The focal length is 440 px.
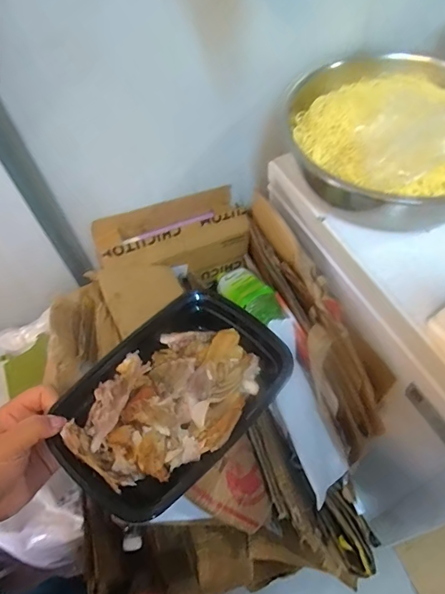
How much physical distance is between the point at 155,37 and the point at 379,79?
0.405 metres

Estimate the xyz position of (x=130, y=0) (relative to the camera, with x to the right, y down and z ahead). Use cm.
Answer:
(-11.8, -38.1, 56.7)

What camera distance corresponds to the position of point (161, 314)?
0.435m

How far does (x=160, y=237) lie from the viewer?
0.799m

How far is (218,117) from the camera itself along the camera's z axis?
776mm

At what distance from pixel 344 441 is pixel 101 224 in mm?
589

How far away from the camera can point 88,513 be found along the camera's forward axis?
0.755m

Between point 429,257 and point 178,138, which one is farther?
point 178,138

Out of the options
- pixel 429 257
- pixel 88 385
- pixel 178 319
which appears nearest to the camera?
pixel 88 385

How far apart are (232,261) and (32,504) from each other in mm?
597

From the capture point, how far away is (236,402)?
390 millimetres

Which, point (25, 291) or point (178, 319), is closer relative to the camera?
point (178, 319)

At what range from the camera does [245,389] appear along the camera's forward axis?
0.412 meters

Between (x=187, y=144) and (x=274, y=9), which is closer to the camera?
(x=274, y=9)

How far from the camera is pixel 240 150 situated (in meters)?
0.844

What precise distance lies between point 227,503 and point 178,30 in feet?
2.314

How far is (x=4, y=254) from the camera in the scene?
2.622 feet

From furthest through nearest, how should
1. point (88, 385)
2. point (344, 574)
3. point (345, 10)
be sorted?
point (344, 574) > point (345, 10) > point (88, 385)

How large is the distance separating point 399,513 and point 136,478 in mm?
823

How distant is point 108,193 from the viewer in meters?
0.811

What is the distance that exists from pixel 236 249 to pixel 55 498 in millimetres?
565

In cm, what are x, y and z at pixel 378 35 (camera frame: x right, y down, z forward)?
(28.2, -47.1, 78.4)

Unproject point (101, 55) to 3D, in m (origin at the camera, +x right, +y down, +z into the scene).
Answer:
(-0.168, -0.336, 0.615)
